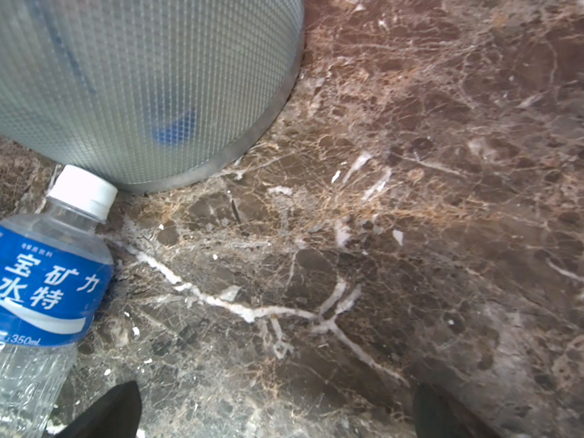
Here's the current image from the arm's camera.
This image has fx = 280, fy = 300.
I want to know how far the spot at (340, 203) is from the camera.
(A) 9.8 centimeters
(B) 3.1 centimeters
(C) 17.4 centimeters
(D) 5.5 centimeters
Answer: C
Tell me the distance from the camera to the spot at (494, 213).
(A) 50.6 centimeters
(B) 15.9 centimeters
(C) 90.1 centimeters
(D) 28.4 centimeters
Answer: B
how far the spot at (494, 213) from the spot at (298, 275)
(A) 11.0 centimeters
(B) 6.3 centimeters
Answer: A
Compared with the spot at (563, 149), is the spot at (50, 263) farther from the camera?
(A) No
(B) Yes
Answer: A
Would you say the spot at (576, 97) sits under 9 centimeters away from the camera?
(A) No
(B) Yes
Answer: A
